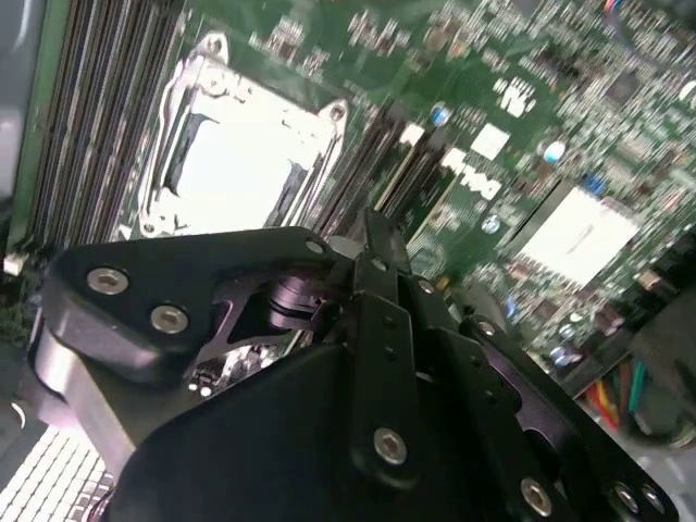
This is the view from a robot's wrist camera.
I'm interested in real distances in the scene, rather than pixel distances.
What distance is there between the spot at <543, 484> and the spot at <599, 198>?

17.2 centimeters

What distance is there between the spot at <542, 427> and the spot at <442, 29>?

14.9 centimeters

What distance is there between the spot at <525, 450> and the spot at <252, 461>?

4.8 centimeters

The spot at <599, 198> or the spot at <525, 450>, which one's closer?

The spot at <525, 450>

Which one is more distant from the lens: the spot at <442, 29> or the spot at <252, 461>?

The spot at <442, 29>

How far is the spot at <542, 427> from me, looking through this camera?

10.4 centimeters

